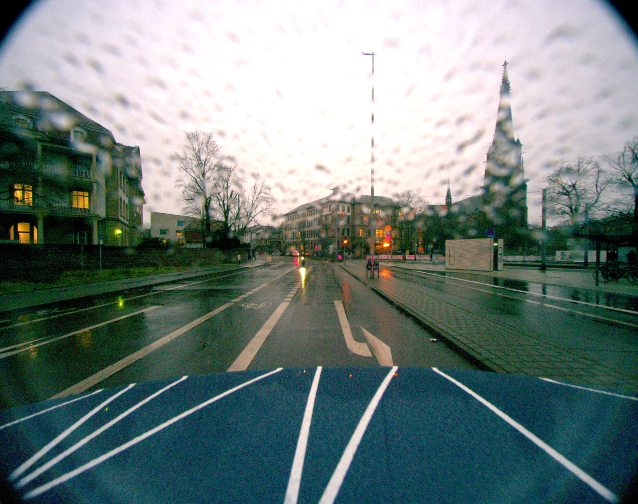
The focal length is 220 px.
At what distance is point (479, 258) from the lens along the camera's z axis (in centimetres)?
1907

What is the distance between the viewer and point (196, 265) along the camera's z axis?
90.8ft

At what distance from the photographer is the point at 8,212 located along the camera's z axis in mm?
24295

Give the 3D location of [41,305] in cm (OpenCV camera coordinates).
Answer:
(-931, 171, 748)

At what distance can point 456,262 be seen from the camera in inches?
808

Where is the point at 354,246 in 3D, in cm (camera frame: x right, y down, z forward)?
(1152, -249, 7500)

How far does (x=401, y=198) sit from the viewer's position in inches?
2663

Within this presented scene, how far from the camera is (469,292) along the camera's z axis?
64.1 ft

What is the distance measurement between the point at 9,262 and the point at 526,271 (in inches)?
1682

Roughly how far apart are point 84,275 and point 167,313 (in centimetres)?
1292

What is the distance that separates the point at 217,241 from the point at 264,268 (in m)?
11.2

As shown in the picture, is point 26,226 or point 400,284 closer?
point 400,284

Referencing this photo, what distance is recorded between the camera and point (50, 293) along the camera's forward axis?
30.8 ft

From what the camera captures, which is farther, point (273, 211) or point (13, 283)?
point (273, 211)

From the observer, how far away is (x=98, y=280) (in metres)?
12.8

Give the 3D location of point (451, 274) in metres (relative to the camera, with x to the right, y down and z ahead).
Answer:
(12.21, 1.87, 20.89)

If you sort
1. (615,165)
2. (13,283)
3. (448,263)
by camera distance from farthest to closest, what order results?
1. (615,165)
2. (448,263)
3. (13,283)

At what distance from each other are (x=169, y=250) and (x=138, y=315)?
75.3 feet

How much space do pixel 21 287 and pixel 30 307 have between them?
4.84 metres

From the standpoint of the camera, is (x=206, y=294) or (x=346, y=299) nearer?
(x=346, y=299)

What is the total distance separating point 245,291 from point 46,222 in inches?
1397

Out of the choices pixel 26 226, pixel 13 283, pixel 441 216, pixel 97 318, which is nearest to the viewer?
pixel 97 318

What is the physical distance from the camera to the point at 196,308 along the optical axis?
7.20 metres
